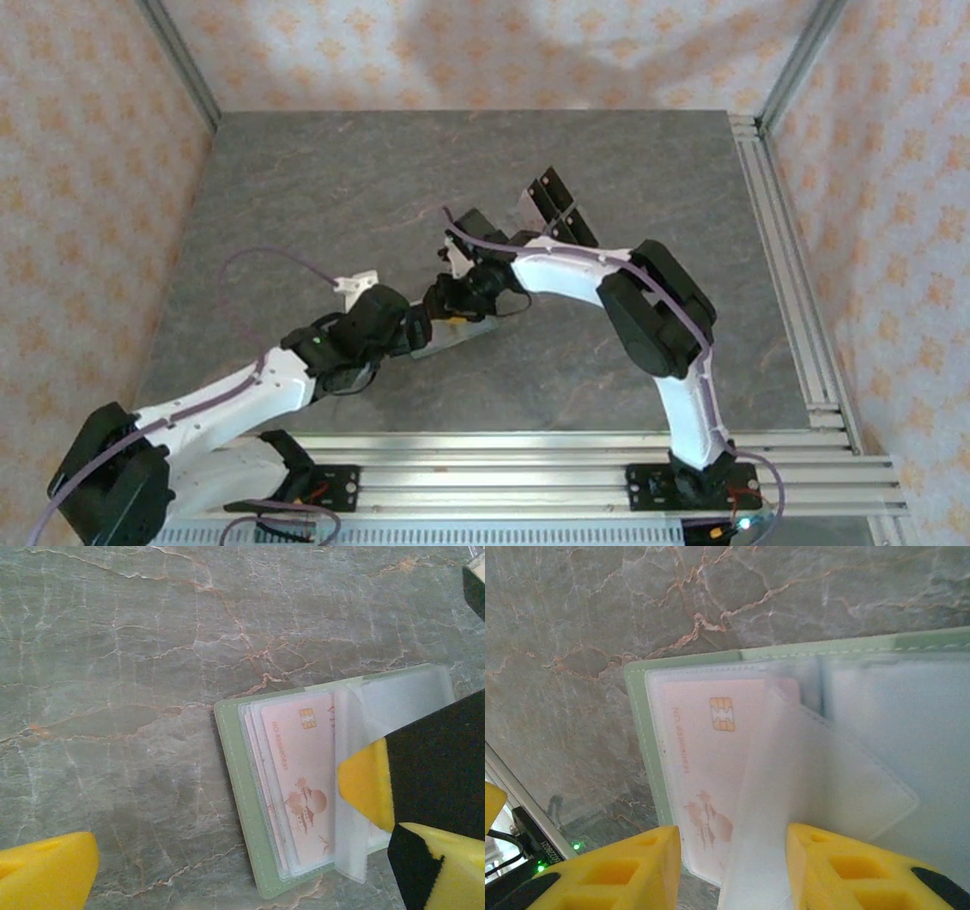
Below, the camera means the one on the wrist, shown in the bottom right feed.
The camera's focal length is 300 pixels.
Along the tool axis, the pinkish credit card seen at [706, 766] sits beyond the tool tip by 0.03 meters.
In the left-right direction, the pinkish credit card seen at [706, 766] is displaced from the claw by 0.01 meters to the left.
